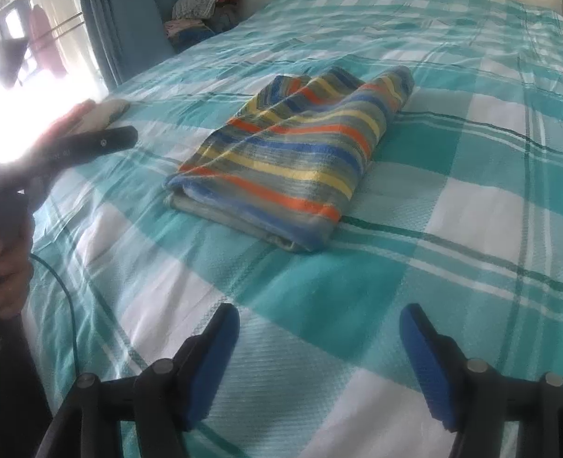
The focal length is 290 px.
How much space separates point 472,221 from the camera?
15.1 cm

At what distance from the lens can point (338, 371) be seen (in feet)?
0.392

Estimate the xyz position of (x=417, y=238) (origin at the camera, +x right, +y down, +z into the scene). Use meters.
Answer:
(0.079, 0.006, 0.156)

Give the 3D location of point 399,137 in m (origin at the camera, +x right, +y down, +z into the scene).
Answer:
(0.101, -0.081, 0.228)

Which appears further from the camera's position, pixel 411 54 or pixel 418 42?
pixel 418 42

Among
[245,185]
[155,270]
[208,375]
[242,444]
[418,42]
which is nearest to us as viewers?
[208,375]

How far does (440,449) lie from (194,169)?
286 millimetres

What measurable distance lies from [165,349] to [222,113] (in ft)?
1.044

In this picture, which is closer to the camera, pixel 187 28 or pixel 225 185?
pixel 225 185

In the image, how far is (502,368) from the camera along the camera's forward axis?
92 mm

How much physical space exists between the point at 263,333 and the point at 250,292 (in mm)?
28

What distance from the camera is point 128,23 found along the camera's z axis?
4.524 feet

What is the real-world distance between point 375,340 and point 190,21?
7.727 ft

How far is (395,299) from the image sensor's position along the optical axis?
13.5 cm

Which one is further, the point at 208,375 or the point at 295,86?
the point at 295,86

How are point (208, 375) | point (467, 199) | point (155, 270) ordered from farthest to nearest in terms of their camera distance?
1. point (155, 270)
2. point (467, 199)
3. point (208, 375)

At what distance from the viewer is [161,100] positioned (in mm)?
541

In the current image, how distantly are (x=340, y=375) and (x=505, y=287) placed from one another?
0.325ft

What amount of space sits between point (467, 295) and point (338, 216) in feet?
0.310

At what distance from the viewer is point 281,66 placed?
457mm

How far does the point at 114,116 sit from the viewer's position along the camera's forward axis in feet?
2.078

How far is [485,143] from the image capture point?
194 millimetres

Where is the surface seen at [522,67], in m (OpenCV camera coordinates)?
(0.372, -0.266, 0.283)
